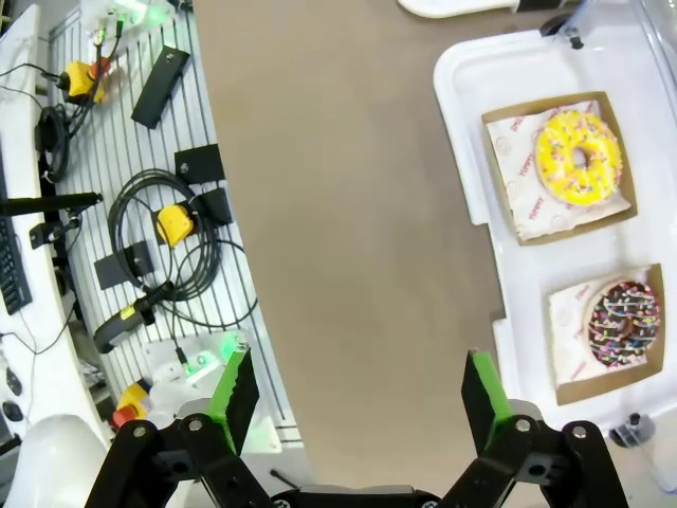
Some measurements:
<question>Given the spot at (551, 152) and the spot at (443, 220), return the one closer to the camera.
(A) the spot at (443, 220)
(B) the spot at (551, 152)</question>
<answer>(B) the spot at (551, 152)</answer>
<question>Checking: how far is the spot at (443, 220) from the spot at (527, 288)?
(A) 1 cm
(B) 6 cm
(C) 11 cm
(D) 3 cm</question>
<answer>(C) 11 cm</answer>
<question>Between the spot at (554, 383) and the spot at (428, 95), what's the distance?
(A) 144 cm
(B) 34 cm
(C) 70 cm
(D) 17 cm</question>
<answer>(B) 34 cm</answer>
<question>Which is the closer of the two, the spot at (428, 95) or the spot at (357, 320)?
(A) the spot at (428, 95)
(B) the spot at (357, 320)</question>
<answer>(A) the spot at (428, 95)</answer>
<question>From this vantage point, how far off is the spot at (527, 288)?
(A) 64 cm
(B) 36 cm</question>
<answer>(B) 36 cm</answer>
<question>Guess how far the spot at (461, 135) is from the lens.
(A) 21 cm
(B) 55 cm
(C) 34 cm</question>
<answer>(C) 34 cm</answer>
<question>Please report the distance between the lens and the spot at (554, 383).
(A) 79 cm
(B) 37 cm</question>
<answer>(B) 37 cm</answer>
